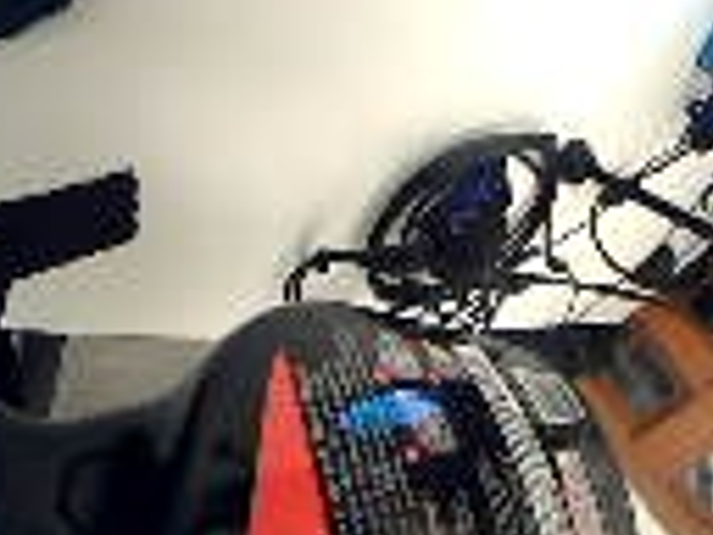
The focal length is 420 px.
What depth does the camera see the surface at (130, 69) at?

14 centimetres

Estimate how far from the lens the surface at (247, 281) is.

25 centimetres

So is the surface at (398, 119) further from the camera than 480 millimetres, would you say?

No

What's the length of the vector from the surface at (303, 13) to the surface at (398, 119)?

7 centimetres

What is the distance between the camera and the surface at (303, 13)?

15 centimetres

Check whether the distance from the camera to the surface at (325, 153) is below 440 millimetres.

Yes

